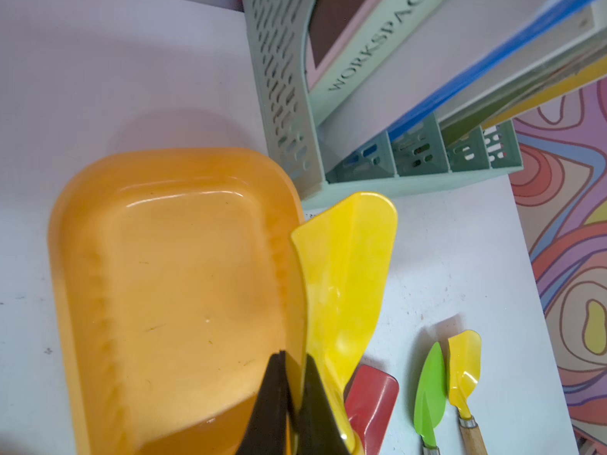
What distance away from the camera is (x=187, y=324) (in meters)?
0.217

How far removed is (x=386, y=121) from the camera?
0.197 metres

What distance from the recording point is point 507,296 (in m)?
0.462

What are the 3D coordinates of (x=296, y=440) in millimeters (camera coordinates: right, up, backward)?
(-2, -54, -71)

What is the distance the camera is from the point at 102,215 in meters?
0.197

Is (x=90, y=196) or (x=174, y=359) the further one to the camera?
(x=174, y=359)

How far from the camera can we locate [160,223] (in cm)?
21.7

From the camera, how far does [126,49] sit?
226mm

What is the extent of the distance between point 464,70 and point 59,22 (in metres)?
0.311

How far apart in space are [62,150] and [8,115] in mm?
40

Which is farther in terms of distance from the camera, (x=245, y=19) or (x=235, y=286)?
(x=245, y=19)

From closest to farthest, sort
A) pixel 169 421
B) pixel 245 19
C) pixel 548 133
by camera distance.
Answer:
pixel 169 421 < pixel 245 19 < pixel 548 133

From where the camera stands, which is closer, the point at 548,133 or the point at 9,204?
the point at 9,204

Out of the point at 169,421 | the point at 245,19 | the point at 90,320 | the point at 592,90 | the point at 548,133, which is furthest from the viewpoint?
the point at 548,133

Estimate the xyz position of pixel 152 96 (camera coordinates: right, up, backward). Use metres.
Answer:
(-0.141, 0.114, -0.231)

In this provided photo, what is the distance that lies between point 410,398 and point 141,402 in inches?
11.89

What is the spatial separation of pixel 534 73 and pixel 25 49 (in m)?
0.400

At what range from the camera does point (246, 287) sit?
0.245m

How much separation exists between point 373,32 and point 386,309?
0.279m

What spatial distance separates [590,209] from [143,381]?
2.316 ft

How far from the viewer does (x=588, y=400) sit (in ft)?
1.733

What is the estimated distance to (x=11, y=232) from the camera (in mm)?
174

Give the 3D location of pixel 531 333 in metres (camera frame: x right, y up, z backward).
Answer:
(0.396, -0.174, -0.481)
